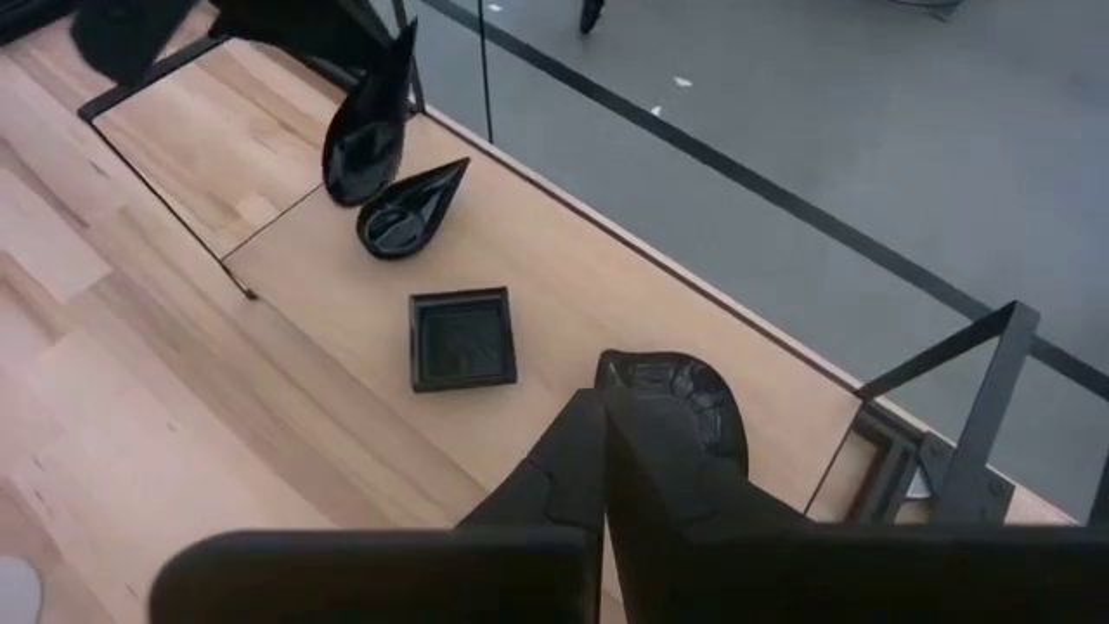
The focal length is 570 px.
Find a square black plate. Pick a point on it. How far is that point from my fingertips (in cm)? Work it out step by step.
Where the fingertips would meet: at (605, 412), depth ≈ 10.9 cm
Square black plate: at (460, 321), depth ≈ 36.0 cm
Ahead = object depth − fingertip depth = 36.0 − 10.9 = 25.1 cm
Right of the fingertips ≈ -6.9 cm
Down from the fingertips ≈ -1.5 cm
Straight-line distance = √(ahead² + right² + down²) = √(25.1² + (-6.9)² + (-1.5)²) = 26.1 cm
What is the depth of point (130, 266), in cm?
43.8
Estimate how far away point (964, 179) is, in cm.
168.2
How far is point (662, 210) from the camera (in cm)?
156.0
